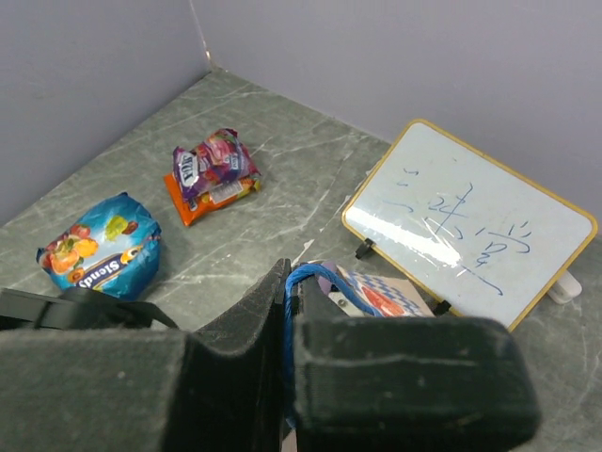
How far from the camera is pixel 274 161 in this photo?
0.74 metres

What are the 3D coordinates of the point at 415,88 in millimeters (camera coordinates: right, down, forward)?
(185, -233, 633)

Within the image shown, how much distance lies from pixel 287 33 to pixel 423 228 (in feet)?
1.53

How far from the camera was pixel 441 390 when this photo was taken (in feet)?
0.12

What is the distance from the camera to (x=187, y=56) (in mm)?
888

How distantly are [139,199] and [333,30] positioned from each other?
18.74 inches

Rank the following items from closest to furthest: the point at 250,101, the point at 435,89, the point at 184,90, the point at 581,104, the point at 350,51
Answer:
the point at 581,104, the point at 435,89, the point at 350,51, the point at 250,101, the point at 184,90

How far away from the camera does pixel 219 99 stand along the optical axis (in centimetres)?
86.2

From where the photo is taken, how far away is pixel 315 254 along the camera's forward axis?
0.62 m

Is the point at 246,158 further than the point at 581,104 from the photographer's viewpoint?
Yes

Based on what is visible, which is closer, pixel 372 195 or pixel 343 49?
pixel 372 195

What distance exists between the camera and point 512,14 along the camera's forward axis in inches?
18.38

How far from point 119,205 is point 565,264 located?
0.67 metres

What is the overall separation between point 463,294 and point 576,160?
0.27 metres

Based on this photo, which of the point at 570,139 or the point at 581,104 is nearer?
the point at 581,104

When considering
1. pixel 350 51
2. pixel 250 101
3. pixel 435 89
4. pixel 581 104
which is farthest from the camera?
pixel 250 101

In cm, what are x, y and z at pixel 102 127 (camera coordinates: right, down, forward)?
(-44.5, -20.7, 79.5)

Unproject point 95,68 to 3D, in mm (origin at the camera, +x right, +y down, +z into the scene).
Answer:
(-422, -307, 726)

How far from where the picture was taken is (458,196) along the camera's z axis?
0.55 m

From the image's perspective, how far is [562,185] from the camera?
1.943 feet

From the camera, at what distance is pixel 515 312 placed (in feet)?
1.62

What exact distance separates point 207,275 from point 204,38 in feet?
2.02

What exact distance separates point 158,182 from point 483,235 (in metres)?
0.59
